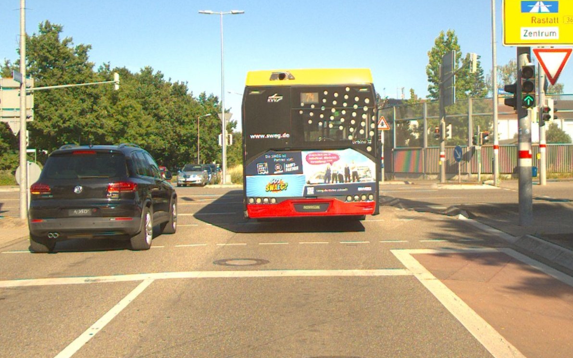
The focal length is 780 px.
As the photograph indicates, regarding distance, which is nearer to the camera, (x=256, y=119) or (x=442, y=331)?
(x=442, y=331)

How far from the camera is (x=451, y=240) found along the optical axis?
44.1ft

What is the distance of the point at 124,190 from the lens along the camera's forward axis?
11.9 meters

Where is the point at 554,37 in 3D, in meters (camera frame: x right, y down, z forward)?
(5.38, -2.70, 15.24)

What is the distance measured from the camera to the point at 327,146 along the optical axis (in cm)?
1401

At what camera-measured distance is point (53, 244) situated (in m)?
12.2

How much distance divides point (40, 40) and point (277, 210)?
60.9 metres

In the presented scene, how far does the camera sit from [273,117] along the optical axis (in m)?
14.0

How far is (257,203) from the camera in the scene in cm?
1412

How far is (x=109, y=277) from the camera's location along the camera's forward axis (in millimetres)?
9971

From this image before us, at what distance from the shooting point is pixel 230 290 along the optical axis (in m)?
8.84

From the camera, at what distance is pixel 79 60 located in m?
69.6

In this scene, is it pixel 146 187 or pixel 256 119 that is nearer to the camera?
pixel 146 187

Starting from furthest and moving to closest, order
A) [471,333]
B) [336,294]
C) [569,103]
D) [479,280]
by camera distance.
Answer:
[569,103]
[479,280]
[336,294]
[471,333]

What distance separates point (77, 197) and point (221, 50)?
2979 cm

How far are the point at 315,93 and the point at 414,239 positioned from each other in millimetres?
3053

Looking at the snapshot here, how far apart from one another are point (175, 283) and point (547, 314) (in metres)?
4.26

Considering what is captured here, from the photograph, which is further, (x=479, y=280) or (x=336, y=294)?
(x=479, y=280)

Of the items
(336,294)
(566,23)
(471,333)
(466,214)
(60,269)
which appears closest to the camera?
(471,333)

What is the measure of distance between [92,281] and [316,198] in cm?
533

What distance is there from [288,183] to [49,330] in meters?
7.49

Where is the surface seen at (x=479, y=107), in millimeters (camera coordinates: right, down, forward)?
(14511, -5112, 57328)

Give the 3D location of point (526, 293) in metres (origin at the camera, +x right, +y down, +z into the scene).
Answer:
(2.64, 1.20, 8.44)
